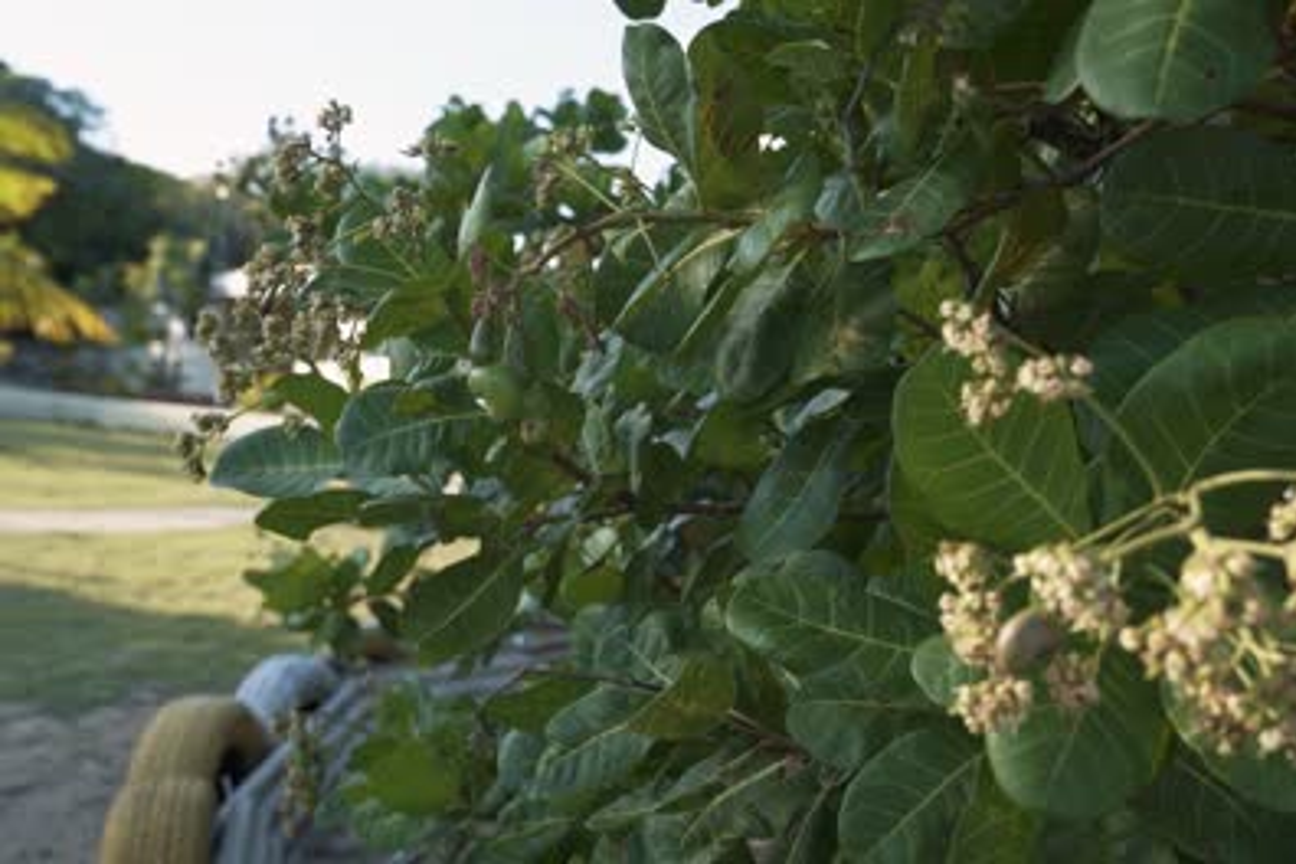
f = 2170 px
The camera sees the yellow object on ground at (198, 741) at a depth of 124.7 inches.
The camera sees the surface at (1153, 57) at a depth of 38.3 inches.
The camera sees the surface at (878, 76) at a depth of 49.5 inches.
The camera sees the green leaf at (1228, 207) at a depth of 44.0 inches.
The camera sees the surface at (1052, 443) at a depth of 41.9 inches.
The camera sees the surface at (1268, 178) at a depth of 43.8 inches.
